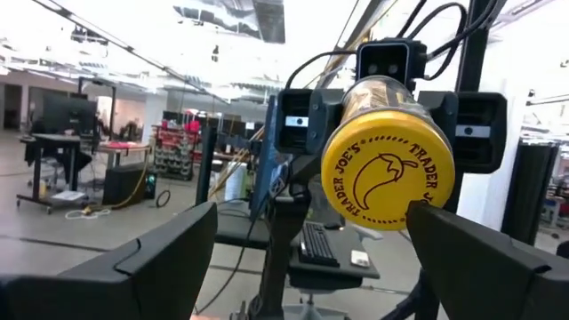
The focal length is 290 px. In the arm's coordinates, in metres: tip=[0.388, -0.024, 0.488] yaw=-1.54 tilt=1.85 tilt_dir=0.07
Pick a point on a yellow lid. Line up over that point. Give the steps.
Yellow lid: pixel (386, 178)
Where the gripper would land: (313, 213)
Gap right in the image ≈ 0.024 m
Gap up in the image ≈ -0.005 m, ignoring height (the point only appears above the landing spot because of the viewpoint)
Image right, in the arm's axes = (cos(yaw), sin(yaw)) = (cos(-1.54), sin(-1.54)) = (0.031, -1.000)
Image up, in the arm's axes = (-sin(yaw), cos(yaw)) = (1.000, 0.031)
Move = gap right * image right + gap up * image up = 0.024 * (0.031, -1.000) + (-0.005) * (1.000, 0.031) = (-0.004, -0.024) m
Goal = tip + move = (0.388, -0.024) + (-0.004, -0.024) = (0.384, -0.048) m
Length of the move = sqrt((-0.004)^2 + (-0.024)^2) = 0.024 m
Lined up to begin with (within 0.02 m)? 0.024 >= 0.02, so no
